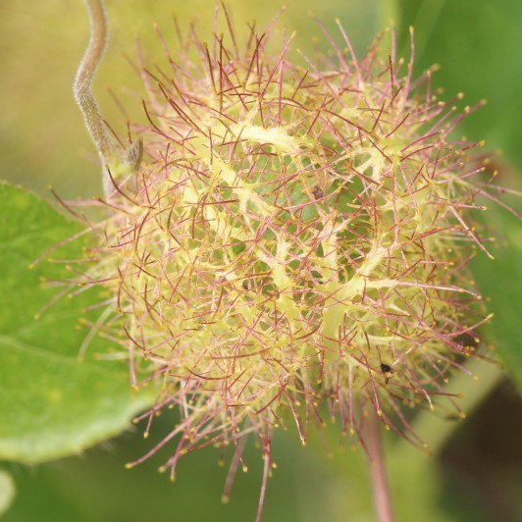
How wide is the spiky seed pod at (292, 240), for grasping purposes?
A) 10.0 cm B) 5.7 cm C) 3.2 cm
C
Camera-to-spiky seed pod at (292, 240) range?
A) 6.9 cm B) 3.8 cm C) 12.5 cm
C
